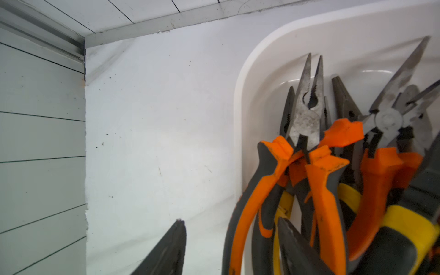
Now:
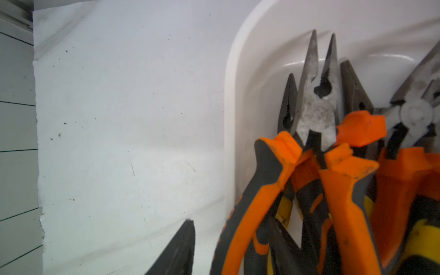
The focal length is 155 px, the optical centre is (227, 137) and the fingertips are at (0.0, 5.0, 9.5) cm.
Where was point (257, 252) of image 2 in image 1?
[262, 235]
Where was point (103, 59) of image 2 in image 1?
[138, 82]
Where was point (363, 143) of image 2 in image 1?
[344, 144]
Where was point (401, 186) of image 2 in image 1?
[378, 179]
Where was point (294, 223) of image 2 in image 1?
[295, 214]
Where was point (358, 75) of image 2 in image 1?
[347, 89]
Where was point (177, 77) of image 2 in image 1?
[196, 94]
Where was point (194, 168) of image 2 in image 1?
[210, 170]
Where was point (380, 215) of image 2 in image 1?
[365, 204]
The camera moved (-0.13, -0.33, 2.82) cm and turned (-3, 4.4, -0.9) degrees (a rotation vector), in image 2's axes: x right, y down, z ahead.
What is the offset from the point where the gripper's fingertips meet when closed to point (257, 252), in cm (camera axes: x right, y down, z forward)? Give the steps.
Match in image 1: (262, 235)
Lens distortion: small
Corrected for the turn = (262, 235) rotated by (3, -4.4, 0.9) degrees = (247, 223)
Disparity in y = 223 − 252 = -29 px
Pixels from centre = 223 − 137 = 86 px
Depth = (focal length × move down − pixels from centre × move ahead) / disparity = (155 × (-0.33) − 86 × 2.82) / (-29) = (-51.15 − 242.52) / (-29) = -293.67 / (-29) = 10.1 cm
Right of the camera ≈ 1.9 cm
Down from the camera ≈ 7.0 cm
From the fingertips = (right, down, depth) − fingertips = (1.9, 7.0, 10.1) − (0.0, 5.0, 9.5) = (1.9, 2.0, 0.6) cm
Between the fingers? no
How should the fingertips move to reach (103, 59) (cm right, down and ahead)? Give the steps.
Match in image 1: (138, 82)
Lens distortion: small, but non-square pixels can throw off triangulation
Depth by eye ≈ 16.4 cm
Right of the camera ≈ -13.2 cm
Down from the camera ≈ -7.9 cm
From the fingertips = (right, down, depth) − fingertips = (-13.2, -7.9, 16.4) − (0.0, 5.0, 9.5) = (-13.2, -12.9, 6.9) cm
Between the fingers? no
